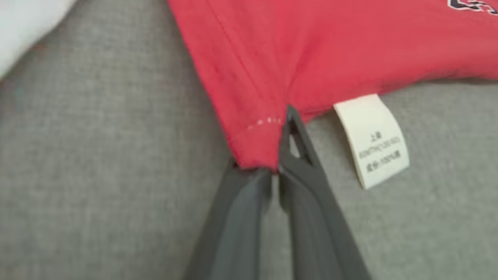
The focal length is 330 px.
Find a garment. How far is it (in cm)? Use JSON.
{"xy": [327, 19], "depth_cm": 14.7}
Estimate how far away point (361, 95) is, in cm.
13.3
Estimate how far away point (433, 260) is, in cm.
10.8
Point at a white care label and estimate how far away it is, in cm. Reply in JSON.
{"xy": [376, 138], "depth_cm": 12.0}
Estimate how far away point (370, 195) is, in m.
0.113
